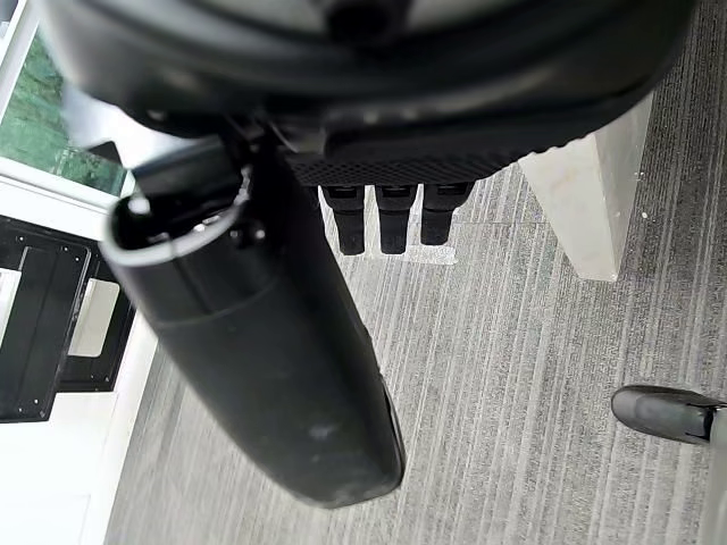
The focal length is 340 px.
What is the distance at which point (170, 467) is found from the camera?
1186mm

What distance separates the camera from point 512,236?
678 mm

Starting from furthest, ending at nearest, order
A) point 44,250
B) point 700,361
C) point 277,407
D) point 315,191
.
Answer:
1. point 44,250
2. point 700,361
3. point 315,191
4. point 277,407

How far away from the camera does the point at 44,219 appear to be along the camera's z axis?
3.625 ft

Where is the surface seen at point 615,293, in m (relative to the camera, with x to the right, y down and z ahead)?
(0.404, 0.027, 0.559)

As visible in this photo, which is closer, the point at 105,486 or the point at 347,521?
the point at 347,521

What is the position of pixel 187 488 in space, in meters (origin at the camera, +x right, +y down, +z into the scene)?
(-0.582, 0.686, 1.109)

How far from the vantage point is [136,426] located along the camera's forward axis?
1.35 m

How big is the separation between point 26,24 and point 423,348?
1.61 m

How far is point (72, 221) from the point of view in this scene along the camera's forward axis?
1160mm

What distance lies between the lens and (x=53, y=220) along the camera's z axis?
112.3 centimetres

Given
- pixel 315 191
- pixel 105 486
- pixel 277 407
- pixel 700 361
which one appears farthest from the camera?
pixel 105 486

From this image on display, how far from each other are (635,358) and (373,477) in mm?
613

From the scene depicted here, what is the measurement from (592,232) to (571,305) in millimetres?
247

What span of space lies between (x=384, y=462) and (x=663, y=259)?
643 mm

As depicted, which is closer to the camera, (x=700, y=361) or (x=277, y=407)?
(x=277, y=407)

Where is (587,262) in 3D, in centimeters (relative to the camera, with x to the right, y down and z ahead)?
(32.4, -2.1, 50.5)

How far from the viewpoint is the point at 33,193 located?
3.546 ft

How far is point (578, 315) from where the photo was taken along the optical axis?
58.3 cm

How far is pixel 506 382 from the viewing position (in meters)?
0.63

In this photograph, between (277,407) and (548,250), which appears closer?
(277,407)

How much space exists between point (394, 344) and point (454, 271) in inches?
8.50

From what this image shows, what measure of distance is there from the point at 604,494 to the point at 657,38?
672mm
